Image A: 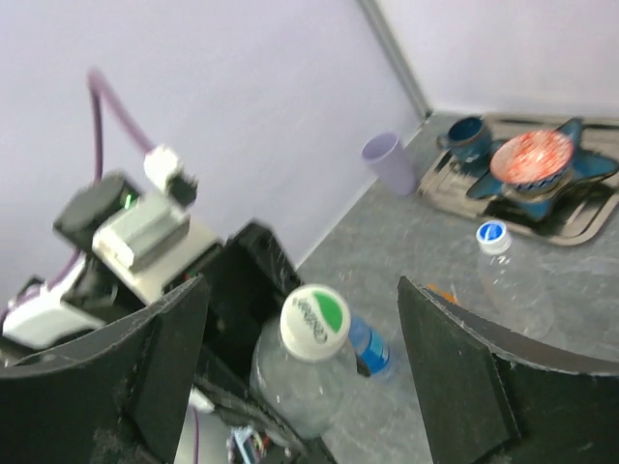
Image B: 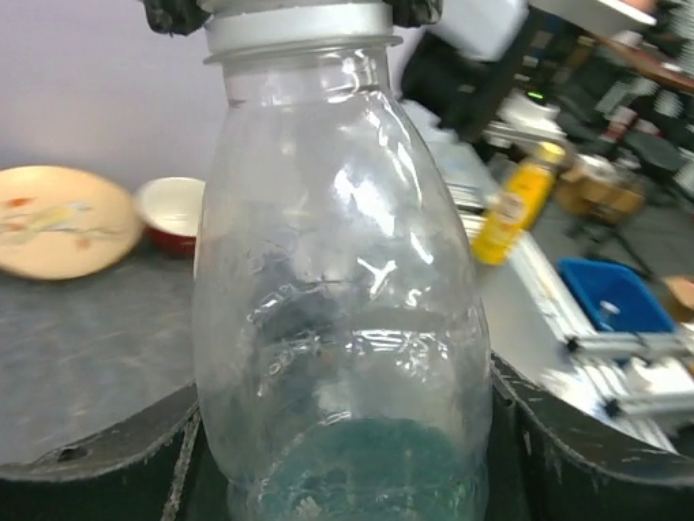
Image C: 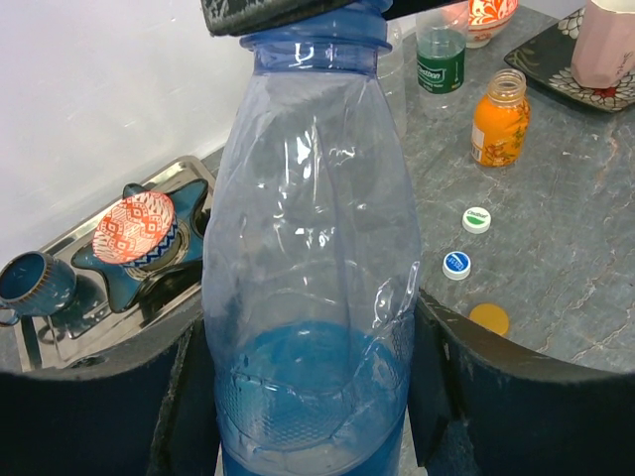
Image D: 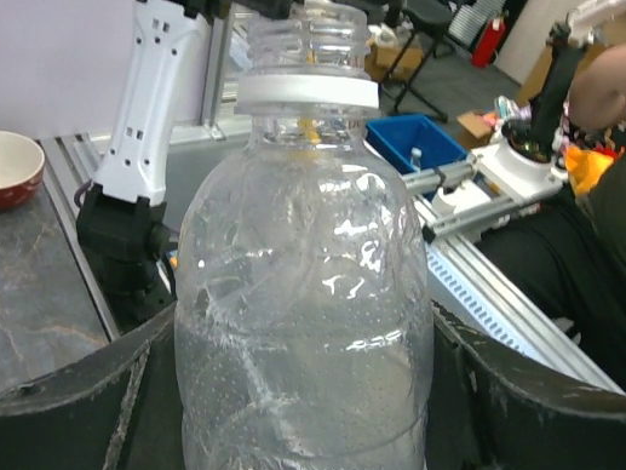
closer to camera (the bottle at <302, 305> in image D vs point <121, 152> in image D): the bottle at <302, 305> in image D
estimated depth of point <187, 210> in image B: 28.1 inches
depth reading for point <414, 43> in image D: 120.6 inches
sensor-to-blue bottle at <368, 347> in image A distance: 21.2 inches
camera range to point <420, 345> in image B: 3.2 inches
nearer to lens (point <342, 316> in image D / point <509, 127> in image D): point <342, 316> in image D
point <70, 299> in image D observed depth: 21.7 inches
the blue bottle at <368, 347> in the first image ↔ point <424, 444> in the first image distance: 5.8 inches
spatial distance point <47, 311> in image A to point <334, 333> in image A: 12.8 inches
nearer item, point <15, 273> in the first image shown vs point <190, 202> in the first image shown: point <190, 202> in the first image shown
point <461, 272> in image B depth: 3.6 inches
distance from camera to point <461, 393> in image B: 3.4 inches
